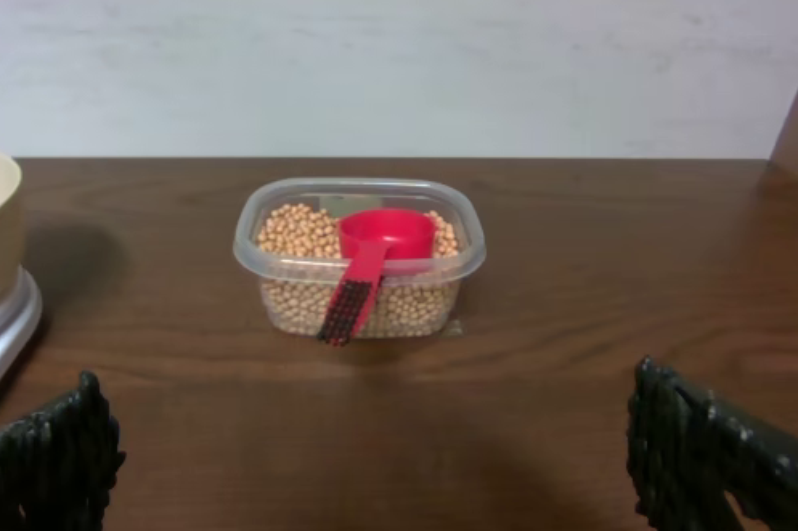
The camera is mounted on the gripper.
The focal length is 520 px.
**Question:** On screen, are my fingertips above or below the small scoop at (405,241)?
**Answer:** Below.

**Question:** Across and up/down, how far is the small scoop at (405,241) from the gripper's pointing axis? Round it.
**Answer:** Right: 3 cm / down: 8 cm.

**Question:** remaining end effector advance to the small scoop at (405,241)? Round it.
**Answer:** 25 cm.

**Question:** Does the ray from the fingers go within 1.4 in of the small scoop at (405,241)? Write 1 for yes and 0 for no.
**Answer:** 0

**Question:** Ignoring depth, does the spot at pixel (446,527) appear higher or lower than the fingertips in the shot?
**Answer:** Lower.

